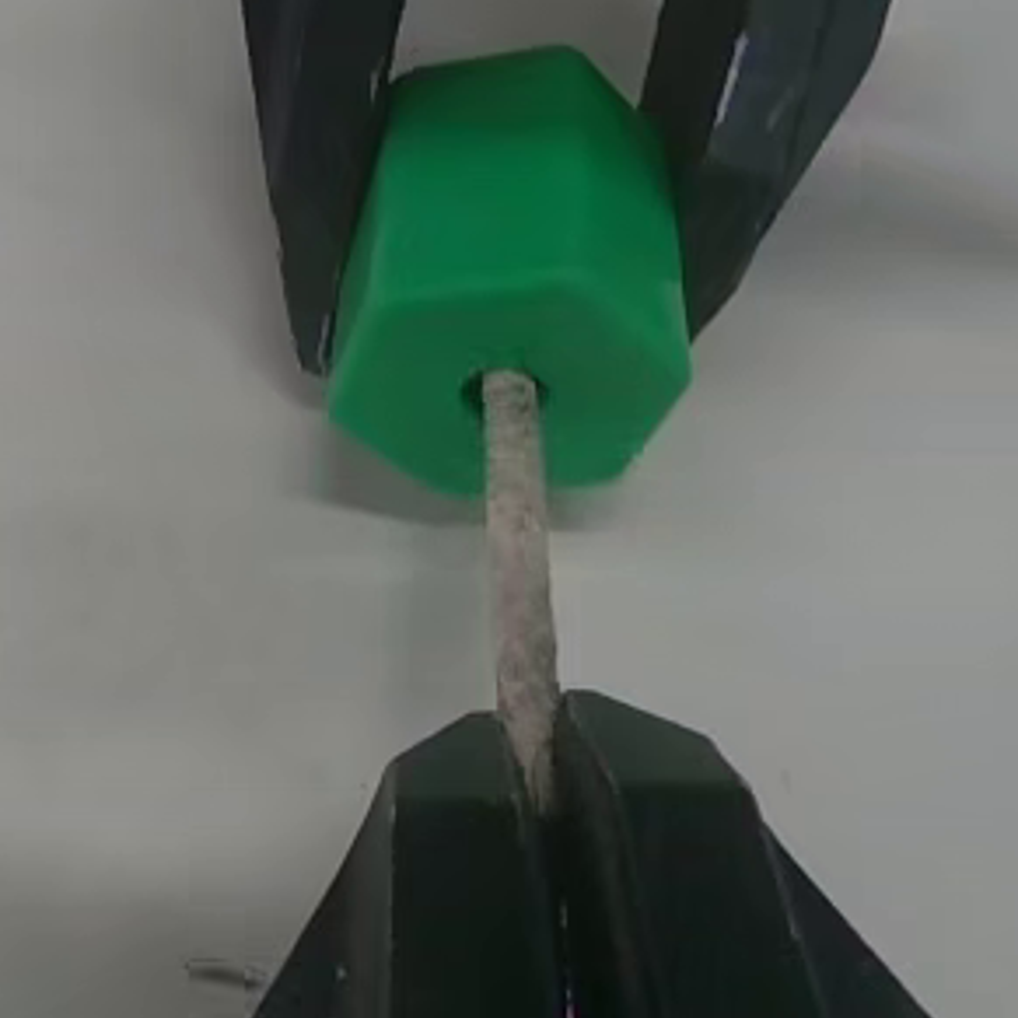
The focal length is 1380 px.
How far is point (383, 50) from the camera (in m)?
0.12
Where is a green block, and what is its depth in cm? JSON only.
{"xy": [505, 281], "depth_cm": 11.1}
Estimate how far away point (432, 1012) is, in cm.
6.3
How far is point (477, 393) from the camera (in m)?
0.12
